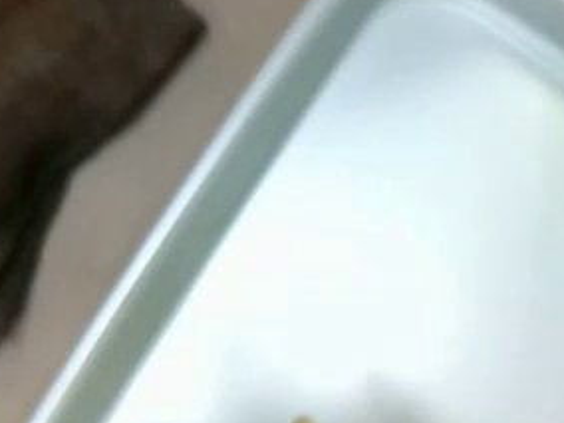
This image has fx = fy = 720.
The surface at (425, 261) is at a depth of 243 millimetres.
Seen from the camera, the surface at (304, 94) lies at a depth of 243 millimetres.
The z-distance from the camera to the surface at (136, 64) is 240 millimetres.
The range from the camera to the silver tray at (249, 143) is 230 millimetres.
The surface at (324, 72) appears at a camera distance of 247 millimetres.
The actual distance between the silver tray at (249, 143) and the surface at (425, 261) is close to 71 millimetres.
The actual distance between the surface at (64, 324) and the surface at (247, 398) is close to 66 millimetres.
